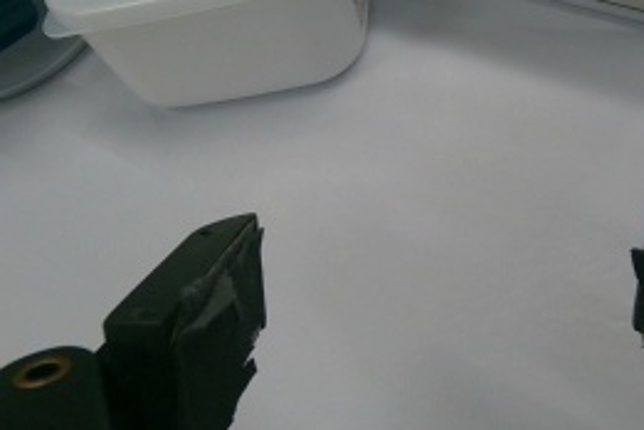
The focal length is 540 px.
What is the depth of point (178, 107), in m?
0.249
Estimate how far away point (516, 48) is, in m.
0.236
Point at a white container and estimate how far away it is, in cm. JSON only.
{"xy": [208, 1], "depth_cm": 19.5}
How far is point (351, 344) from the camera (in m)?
0.183
